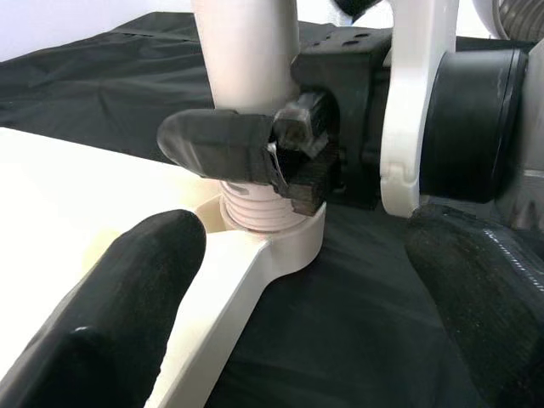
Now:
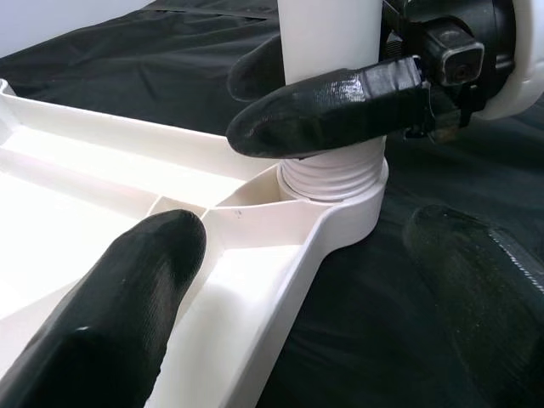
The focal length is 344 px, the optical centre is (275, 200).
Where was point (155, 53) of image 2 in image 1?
[118, 78]
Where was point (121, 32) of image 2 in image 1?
[86, 55]
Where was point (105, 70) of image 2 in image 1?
[66, 92]
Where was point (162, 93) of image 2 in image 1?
[120, 119]
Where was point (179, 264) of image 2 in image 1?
on the gripper
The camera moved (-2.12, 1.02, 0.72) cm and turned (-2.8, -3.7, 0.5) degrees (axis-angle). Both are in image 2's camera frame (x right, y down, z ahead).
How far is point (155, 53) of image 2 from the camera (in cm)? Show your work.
Match in image 1: (118, 78)
Lens distortion: small
Without the rotation = (118, 78) rotated by (2.8, 3.7, -0.5) degrees = (140, 64)
Disparity in x = 140 - 155 = -15 px
Pixels from centre = 140 - 275 = -135 px
Depth = (focal length * move right - pixels from centre * move ahead) / disparity = (344 * (-2.12) - (-135) * 0.72) / (-15) = (-729.28 - (-97.2)) / (-15) = -632.08 / (-15) = 42.1 cm
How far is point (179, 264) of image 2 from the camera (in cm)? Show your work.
Match in image 1: it moves with the camera, so can't triangulate
Depth by eye ~ 8.0 cm
